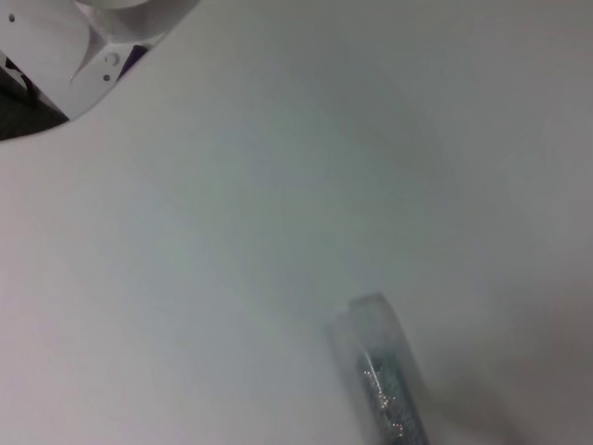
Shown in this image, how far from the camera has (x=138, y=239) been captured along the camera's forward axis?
0.19 m

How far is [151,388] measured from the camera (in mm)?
192

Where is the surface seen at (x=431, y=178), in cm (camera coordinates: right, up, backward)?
(4.4, 1.6, -19.3)

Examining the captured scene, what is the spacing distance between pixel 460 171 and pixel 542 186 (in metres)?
0.03

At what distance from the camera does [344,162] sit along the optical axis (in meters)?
0.19

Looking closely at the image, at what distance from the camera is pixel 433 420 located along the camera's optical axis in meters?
0.19

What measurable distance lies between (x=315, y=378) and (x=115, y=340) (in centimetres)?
6.9

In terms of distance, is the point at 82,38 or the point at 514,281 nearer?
the point at 514,281

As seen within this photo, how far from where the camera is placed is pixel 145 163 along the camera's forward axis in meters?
0.19

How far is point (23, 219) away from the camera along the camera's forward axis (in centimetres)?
19.3

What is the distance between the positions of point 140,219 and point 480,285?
0.388 feet

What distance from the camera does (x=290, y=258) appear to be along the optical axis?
0.630ft

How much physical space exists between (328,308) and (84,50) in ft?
1.96

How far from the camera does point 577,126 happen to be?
0.637 ft

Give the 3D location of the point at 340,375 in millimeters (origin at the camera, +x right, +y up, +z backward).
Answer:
(13, -52, -192)

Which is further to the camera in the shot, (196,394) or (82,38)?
(82,38)

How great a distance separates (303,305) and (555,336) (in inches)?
3.40

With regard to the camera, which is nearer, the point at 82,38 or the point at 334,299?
the point at 334,299

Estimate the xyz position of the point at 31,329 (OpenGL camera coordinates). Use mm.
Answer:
(-92, -36, -192)

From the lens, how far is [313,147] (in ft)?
0.63
